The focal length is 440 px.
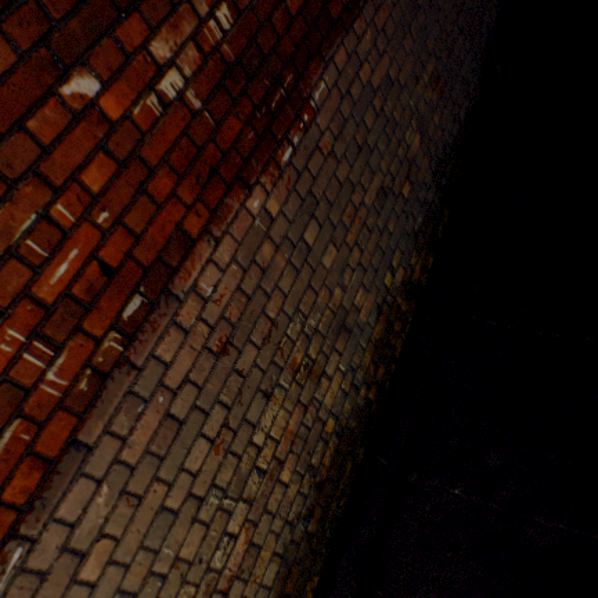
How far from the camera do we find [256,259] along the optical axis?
2.08 m

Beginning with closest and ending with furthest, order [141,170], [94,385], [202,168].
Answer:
[94,385] → [141,170] → [202,168]

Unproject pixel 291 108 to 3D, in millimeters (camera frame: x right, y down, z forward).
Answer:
(-34, -911, 2289)

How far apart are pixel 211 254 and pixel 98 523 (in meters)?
1.10

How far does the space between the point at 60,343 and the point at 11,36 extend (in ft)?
2.84

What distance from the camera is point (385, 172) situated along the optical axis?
2938 mm

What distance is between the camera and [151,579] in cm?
160

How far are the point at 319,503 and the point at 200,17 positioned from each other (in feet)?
7.60

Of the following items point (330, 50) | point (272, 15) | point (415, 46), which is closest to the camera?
point (272, 15)

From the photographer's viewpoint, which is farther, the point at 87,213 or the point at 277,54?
the point at 277,54

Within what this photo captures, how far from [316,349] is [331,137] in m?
1.15

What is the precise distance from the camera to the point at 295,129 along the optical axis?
7.57 ft

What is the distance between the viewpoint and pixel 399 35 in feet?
10.2

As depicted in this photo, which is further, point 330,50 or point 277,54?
point 330,50

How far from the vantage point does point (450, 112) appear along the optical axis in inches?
145

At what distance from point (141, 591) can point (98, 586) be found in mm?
186

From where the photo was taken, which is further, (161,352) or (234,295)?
(234,295)

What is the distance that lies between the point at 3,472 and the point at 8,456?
5cm

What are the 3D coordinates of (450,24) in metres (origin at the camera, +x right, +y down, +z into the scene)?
(1.18, -2.10, 3.70)

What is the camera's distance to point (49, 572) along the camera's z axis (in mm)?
1350

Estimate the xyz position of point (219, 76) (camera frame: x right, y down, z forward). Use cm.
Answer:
(-32, -90, 195)

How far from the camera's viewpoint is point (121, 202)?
1.60 meters

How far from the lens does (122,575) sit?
5.00 ft
